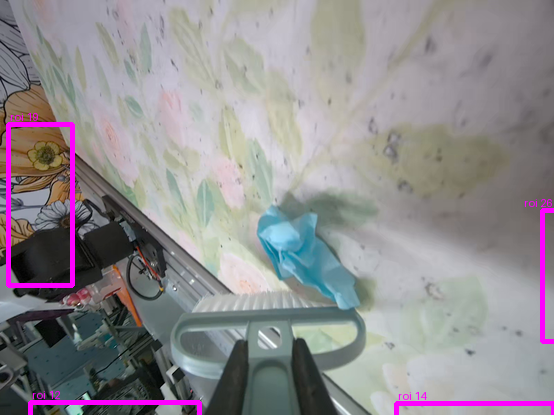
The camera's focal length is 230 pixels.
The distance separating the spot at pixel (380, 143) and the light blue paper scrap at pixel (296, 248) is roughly 2.6 inches.
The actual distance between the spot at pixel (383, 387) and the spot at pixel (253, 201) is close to 6.1 inches.
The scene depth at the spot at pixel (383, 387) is 6.3 inches.
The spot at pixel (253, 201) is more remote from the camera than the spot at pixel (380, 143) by 2.7 inches.
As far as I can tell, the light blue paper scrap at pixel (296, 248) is 5.3 inches from the camera.
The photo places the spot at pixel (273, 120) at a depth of 5.4 inches.
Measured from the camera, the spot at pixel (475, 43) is 3.1 inches away.
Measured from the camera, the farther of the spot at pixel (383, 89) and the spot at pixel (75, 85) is the spot at pixel (75, 85).
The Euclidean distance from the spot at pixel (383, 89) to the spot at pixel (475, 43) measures 1.1 inches.
